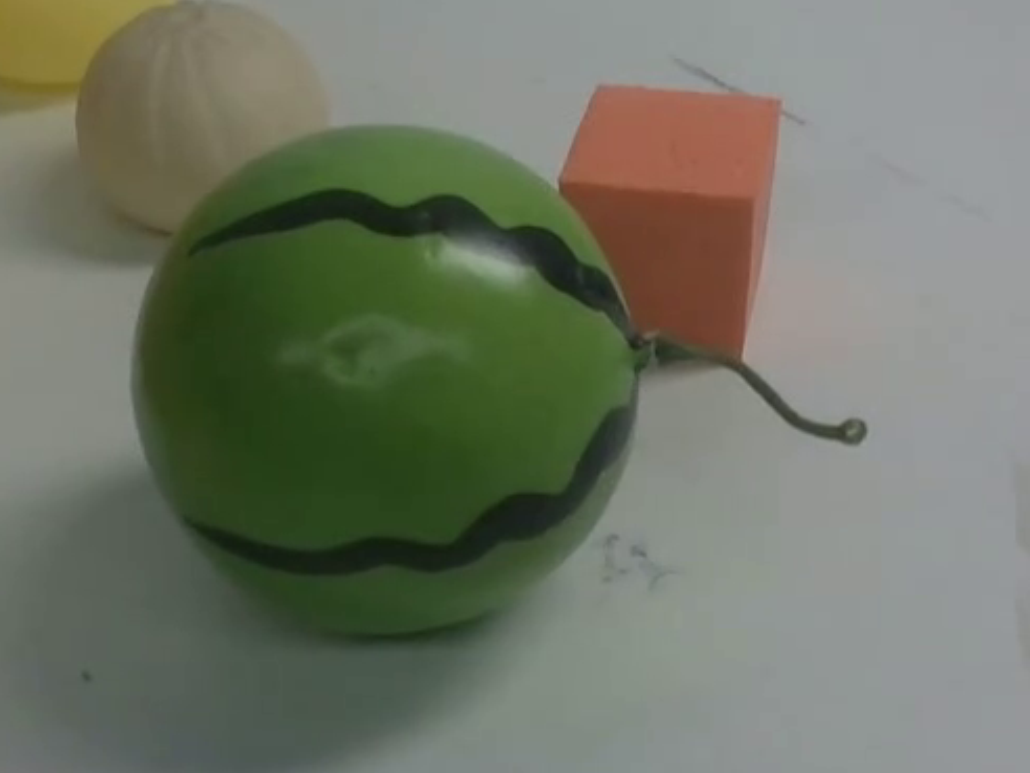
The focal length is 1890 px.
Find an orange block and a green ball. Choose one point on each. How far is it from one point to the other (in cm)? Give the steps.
Orange block: pixel (666, 179), depth ≈ 31.8 cm
Green ball: pixel (388, 350), depth ≈ 24.7 cm
Difference across the image ≈ 5.9 cm
Depth difference = 31.8 − 24.7 = 7.1 cm
Straight-line distance = √(difference across the image² + depth difference²) = √(5.9² + 7.1²) = 9.2 cm
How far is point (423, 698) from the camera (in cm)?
28.7
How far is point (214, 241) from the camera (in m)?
0.260
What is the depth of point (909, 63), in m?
0.406
